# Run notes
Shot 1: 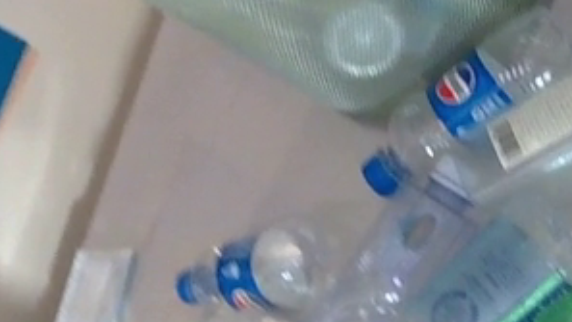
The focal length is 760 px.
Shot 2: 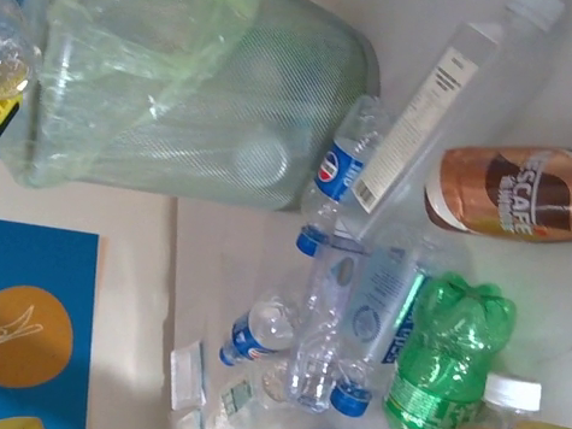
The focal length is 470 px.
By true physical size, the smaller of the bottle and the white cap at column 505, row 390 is the white cap.
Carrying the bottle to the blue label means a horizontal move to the left in the frame.
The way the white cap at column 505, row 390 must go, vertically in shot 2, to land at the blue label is up.
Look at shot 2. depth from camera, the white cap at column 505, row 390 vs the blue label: closer
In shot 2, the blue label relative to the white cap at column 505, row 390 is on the left.
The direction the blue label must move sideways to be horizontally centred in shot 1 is left.
